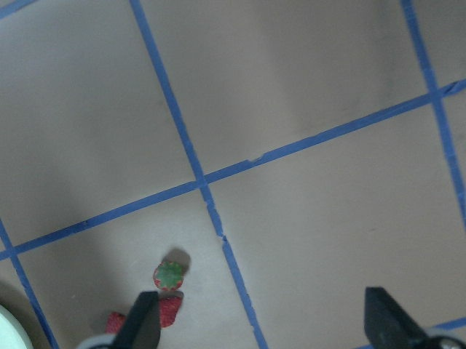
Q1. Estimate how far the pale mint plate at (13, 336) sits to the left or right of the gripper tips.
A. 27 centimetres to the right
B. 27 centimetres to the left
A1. B.

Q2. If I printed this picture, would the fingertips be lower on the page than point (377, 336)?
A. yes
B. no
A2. B.

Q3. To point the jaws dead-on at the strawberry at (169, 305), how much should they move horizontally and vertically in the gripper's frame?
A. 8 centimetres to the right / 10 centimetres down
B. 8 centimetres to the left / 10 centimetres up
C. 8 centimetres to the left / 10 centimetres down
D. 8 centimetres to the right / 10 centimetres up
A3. C.

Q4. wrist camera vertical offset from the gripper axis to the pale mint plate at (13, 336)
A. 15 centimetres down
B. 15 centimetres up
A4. A.

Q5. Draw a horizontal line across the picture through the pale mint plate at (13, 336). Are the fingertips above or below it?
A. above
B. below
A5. A.

